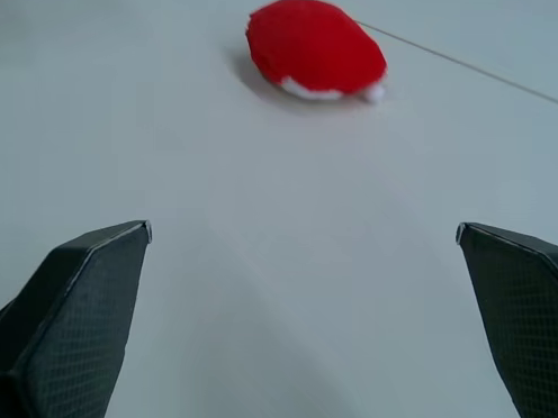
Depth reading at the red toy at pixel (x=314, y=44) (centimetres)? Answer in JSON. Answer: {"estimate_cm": 21.6}
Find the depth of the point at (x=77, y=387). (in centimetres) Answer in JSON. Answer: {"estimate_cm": 6.5}
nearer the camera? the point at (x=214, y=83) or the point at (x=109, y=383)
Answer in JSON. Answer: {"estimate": "point at (x=109, y=383)"}
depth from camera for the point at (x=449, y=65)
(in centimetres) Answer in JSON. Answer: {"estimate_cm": 29.5}
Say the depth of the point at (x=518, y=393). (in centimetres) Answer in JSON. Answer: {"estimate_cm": 7.6}
